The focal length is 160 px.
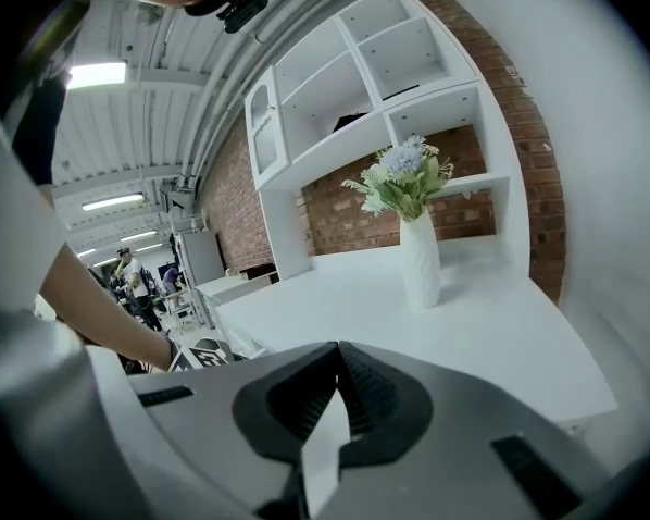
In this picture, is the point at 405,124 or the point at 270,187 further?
the point at 270,187

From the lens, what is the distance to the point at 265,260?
1.554 m

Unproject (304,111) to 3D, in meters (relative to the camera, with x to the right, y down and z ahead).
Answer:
(-0.108, -0.721, 0.640)

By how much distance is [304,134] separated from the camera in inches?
26.67

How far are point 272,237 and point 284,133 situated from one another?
50.3cm

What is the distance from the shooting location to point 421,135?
1.470 ft

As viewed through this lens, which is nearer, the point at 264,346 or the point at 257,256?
the point at 264,346

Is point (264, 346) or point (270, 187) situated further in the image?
point (270, 187)

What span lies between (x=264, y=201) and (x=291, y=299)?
0.559m

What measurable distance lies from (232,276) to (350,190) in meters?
1.760

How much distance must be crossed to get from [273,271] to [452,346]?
55.48 inches

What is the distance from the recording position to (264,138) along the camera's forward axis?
67.6 cm

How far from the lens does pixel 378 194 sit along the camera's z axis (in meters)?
0.256

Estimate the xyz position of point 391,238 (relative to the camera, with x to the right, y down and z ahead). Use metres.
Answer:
(0.311, -0.100, 0.724)

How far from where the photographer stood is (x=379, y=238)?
766 mm

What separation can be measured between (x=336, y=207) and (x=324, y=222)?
127mm

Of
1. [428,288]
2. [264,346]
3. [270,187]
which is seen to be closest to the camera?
[428,288]

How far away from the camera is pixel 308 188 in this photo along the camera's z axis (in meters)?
0.983

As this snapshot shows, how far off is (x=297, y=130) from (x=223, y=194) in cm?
182.0

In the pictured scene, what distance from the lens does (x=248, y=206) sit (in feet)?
5.057

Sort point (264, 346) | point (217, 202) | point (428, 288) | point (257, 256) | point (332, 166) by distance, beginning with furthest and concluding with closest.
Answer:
point (217, 202) > point (257, 256) > point (332, 166) > point (264, 346) > point (428, 288)

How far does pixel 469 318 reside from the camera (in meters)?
0.210

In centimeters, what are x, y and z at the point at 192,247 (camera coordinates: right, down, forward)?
(-201.5, -19.2, 215.5)
